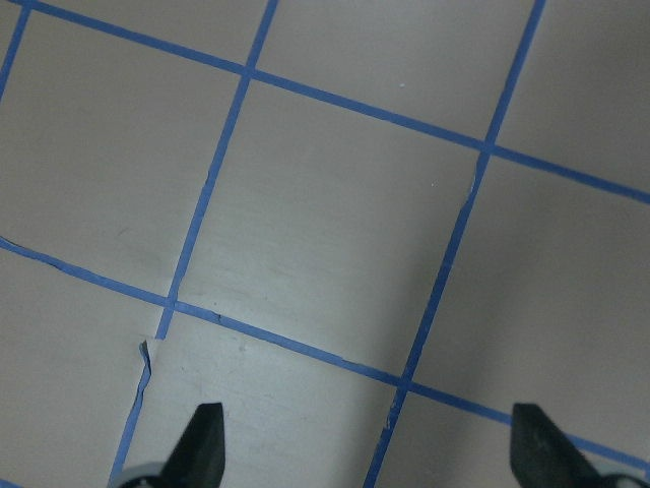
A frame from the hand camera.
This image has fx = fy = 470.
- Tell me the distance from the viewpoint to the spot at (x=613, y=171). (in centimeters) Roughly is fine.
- 43 cm
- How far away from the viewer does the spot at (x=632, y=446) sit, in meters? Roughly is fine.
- 0.43 m
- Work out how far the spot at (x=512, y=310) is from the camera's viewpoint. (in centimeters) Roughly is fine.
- 44 cm
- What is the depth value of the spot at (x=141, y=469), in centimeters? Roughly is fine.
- 47 cm
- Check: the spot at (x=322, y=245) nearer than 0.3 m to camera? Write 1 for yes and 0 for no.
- 0
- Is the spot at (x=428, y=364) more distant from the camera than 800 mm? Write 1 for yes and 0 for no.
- 0
